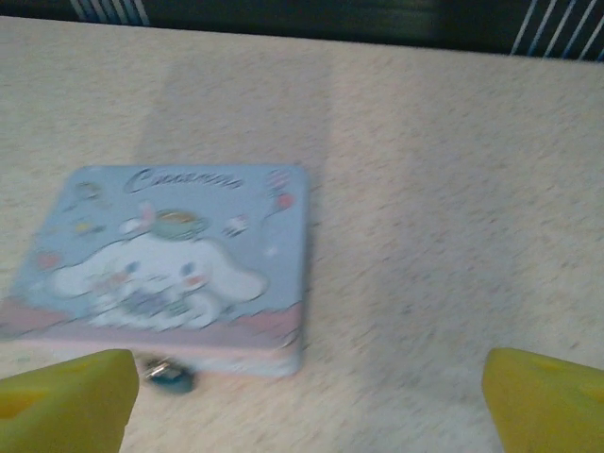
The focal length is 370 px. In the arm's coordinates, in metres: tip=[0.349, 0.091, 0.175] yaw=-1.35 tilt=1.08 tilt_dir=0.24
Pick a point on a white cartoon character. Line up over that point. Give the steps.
White cartoon character: at (147, 282)
Spot straight below the gripper: (321, 441)
Error right in the image ≈ -0.096 m
Error up in the image ≈ 0.074 m
Image right, in the arm's axes = (cos(yaw), sin(yaw)) = (cos(-1.35), sin(-1.35)) = (0.219, -0.976)
Image up, in the arm's axes = (-sin(yaw), cos(yaw)) = (0.976, 0.219)
Move = error right × image right + error up × image up = -0.096 × (0.219, -0.976) + 0.074 × (0.976, 0.219) = (0.051, 0.110) m
Target = tip + move = (0.349, 0.091) + (0.051, 0.110) = (0.400, 0.201) m
Length of the move = √(0.051² + 0.110²) = 0.121 m
Lined up before moving (within 0.02 m)? 0.121 ≥ 0.02, so no
